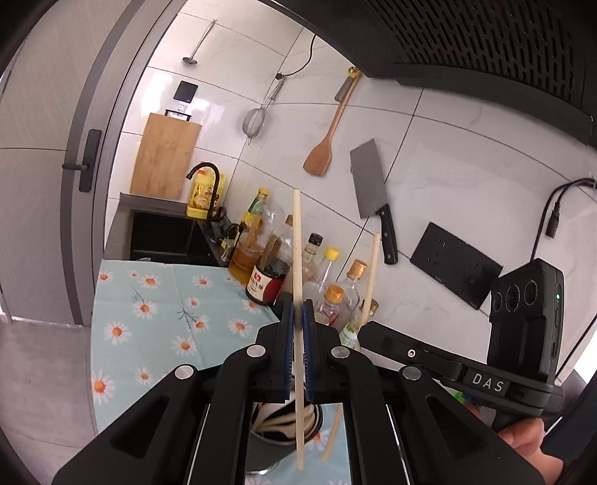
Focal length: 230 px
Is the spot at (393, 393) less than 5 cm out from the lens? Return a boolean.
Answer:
False
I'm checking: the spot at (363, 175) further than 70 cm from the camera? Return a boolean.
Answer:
False
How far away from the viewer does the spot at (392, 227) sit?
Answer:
Around 44.3 cm.
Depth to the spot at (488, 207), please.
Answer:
30.2 cm from the camera.
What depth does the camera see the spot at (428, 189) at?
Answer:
39.5 cm from the camera.
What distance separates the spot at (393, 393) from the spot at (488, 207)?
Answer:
Around 40.6 cm, point to point.
